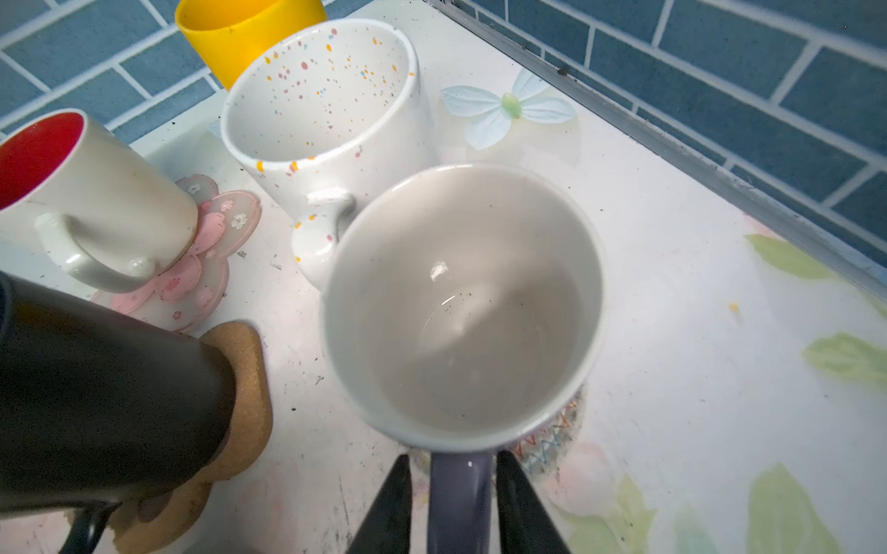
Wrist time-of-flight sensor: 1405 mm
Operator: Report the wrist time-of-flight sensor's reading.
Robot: The wrist time-of-flight sensor reads 1405 mm.
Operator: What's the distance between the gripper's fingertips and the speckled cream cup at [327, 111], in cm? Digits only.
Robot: 18.5
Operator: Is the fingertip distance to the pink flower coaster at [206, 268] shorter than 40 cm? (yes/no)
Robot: yes
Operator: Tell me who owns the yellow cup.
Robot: Can't tell from the photo.
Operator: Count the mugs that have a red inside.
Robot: One.
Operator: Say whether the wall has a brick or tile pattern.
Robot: Yes, the wall has a pattern of blue bricks or tiles with pale lines between them.
